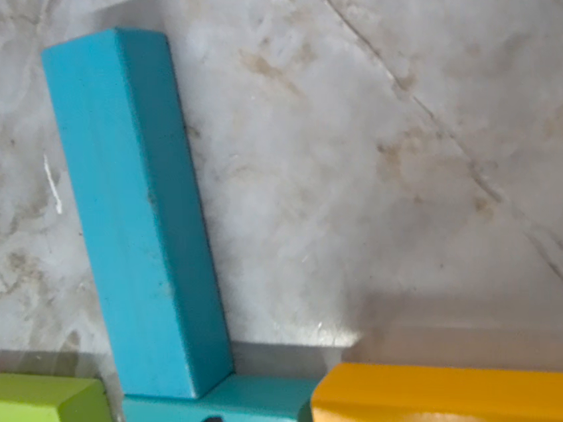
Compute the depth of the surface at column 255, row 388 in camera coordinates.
In camera coordinates, the surface at column 255, row 388 has a depth of 12.9cm.
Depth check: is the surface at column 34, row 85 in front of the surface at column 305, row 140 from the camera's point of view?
No.
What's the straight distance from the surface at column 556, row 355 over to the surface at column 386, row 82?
The vector from the surface at column 556, row 355 to the surface at column 386, row 82 has a length of 6.7cm.
